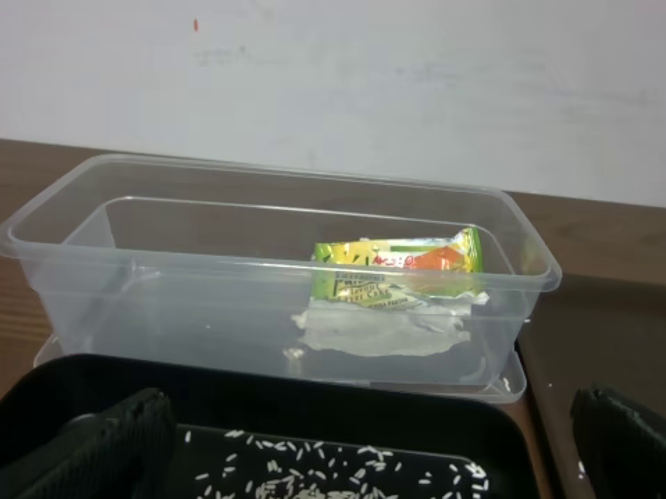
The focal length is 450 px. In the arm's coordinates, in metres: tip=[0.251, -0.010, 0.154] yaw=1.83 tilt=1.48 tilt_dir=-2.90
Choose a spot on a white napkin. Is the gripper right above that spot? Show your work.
White napkin: at (381, 328)
Spot straight below the gripper: below the image
Error right in the image ≈ 0.021 m
Error up in the image ≈ 0.145 m
Image right, in the arm's axes = (cos(yaw), sin(yaw)) = (cos(1.83), sin(1.83)) = (-0.256, 0.967)
Image up, in the arm's axes = (-sin(yaw), cos(yaw)) = (-0.967, -0.256)
Move = error right · image right + error up · image up = 0.021 · (-0.256, 0.967) + 0.145 · (-0.967, -0.256) = (-0.146, -0.017) m
New position = tip + move = (0.251, -0.010) + (-0.146, -0.017) = (0.105, -0.027) m
Distance to move = √((-0.146)² + (-0.017)²) = 0.147 m
Lined up (within 0.02 m)? 0.147 ≥ 0.02, so no
